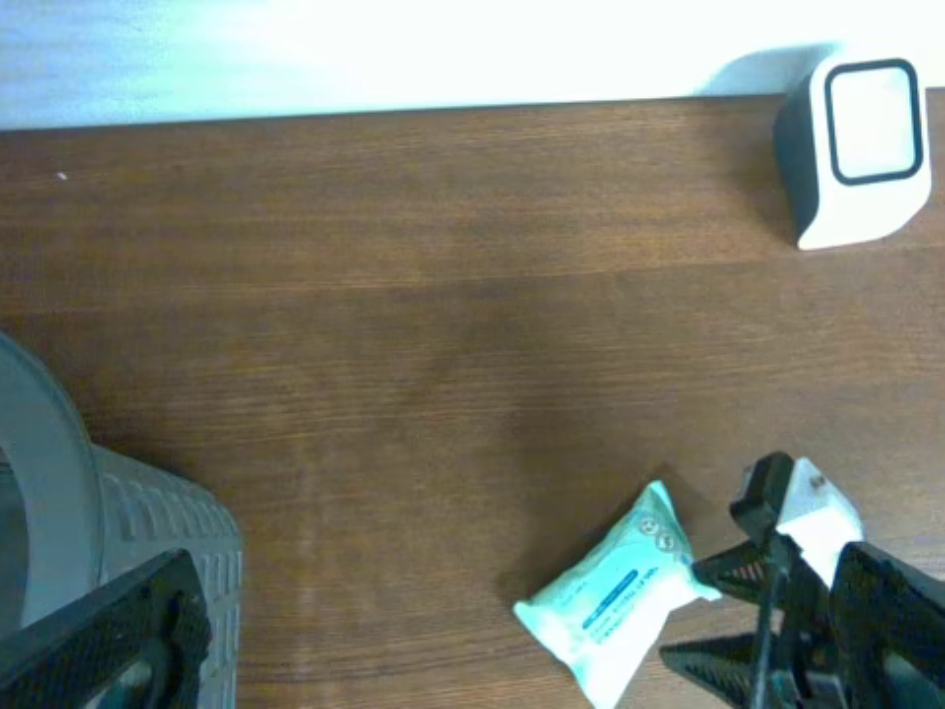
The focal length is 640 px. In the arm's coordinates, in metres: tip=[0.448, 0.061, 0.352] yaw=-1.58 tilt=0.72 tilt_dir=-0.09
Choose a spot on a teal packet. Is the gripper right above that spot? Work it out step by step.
Teal packet: pixel (595, 617)
Spot straight below the gripper: (482, 538)
Error right in the image ≈ 0.074 m
Error up in the image ≈ -0.048 m
Image right, in the arm's axes = (cos(yaw), sin(yaw)) = (cos(-1.58), sin(-1.58)) = (-0.009, -1.000)
Image up, in the arm's axes = (-sin(yaw), cos(yaw)) = (1.000, -0.009)
Move = error right × image right + error up × image up = 0.074 × (-0.009, -1.000) + (-0.048) × (1.000, -0.009) = (-0.049, -0.074) m
Target = tip + move = (0.448, 0.061) + (-0.049, -0.074) = (0.399, -0.013) m
Distance to move = √((-0.049)² + (-0.074)²) = 0.089 m
Lined up (within 0.02 m)? 0.089 ≥ 0.02, so no
